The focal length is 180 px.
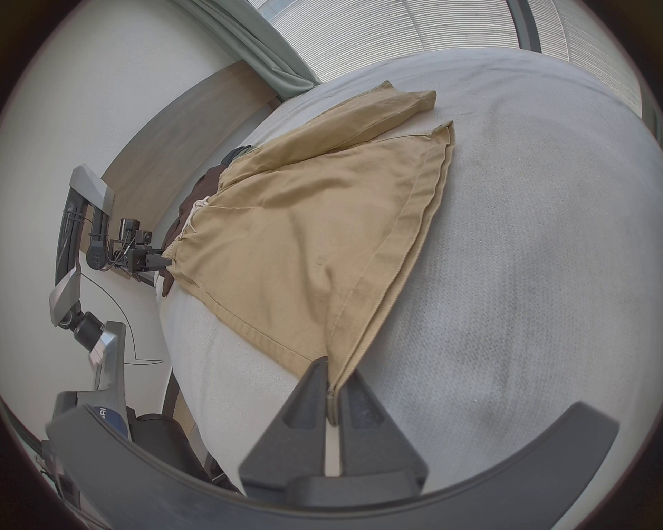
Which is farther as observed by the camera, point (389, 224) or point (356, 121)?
point (356, 121)

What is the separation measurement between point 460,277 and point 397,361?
57 millimetres

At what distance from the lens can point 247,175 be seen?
0.27 metres

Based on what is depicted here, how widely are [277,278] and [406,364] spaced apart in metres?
0.12

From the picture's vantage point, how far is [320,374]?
0.239 ft

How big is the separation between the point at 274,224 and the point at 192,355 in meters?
0.21

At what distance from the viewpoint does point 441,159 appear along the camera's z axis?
11.3 cm

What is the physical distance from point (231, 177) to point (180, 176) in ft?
2.49

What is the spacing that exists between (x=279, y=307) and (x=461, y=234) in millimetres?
141

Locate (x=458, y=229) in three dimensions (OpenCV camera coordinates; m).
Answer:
(0.081, -0.023, 0.097)

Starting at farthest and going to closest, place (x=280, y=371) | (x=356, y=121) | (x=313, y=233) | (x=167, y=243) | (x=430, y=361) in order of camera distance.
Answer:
(x=167, y=243)
(x=356, y=121)
(x=313, y=233)
(x=280, y=371)
(x=430, y=361)

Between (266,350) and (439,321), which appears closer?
(439,321)

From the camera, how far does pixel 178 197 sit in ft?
2.30

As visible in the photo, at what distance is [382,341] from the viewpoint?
0.304 feet

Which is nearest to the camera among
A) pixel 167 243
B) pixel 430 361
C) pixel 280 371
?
pixel 430 361

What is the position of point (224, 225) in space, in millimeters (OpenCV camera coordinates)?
(-169, -64, 257)

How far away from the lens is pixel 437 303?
0.09m

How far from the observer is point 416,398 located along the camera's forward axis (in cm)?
7.0

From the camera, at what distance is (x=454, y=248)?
9.4 centimetres

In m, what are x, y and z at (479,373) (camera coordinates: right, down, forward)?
(0.071, 0.051, 0.060)

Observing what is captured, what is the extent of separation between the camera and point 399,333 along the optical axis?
0.09 metres

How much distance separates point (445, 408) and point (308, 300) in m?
0.11
